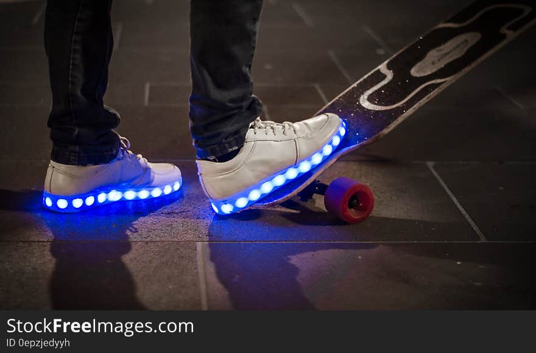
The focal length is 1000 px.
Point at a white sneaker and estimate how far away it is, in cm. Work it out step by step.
Position in the image: (269, 160)
Edges: (206, 194), (341, 121)
Apparent span = sqrt((341 - 206)**2 + (194 - 121)**2) = 153 px
Real span ~ 27.7 cm
Distance = focal length * real span / apparent span = 1000 * 27.7 / 153 = 181.0 cm
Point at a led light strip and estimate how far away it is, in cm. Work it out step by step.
Position in the image: (277, 178)
Edges: (218, 213), (345, 133)
Apparent span = sqrt((345 - 218)**2 + (213 - 133)**2) = 150 px
Real span ~ 27.3 cm
Distance = focal length * real span / apparent span = 1000 * 27.3 / 150 = 182.0 cm
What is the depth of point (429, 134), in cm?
229.9
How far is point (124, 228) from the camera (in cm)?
180.6
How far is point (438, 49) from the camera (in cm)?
207.4
